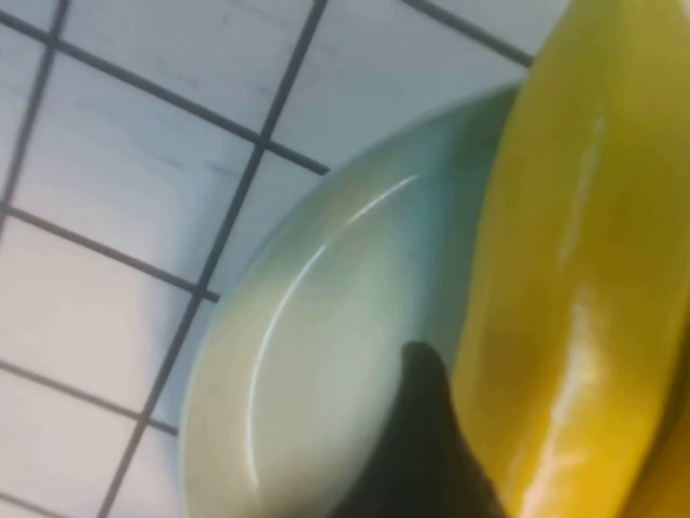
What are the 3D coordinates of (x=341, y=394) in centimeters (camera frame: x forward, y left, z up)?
(18.7, 0.1, -3.5)

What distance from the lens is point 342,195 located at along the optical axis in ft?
0.55

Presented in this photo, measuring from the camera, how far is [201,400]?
176 mm

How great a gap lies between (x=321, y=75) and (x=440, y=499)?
0.396 ft

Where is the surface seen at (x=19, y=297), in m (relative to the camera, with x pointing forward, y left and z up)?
(0.183, 0.090, -0.007)

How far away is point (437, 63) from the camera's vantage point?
0.16 meters

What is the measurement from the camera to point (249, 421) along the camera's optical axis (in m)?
0.19

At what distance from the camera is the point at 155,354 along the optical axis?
189 millimetres

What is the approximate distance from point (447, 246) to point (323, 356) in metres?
0.05

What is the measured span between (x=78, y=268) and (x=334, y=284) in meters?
0.07

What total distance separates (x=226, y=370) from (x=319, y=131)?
69 mm

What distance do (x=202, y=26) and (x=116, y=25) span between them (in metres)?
0.02

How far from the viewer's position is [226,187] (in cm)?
17.4

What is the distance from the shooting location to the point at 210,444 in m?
0.18

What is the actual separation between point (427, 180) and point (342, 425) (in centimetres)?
7.5

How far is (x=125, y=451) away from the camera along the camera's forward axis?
7.81 inches

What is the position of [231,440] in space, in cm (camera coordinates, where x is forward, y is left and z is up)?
(18.7, 3.2, -4.8)

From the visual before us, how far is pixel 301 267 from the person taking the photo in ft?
0.57
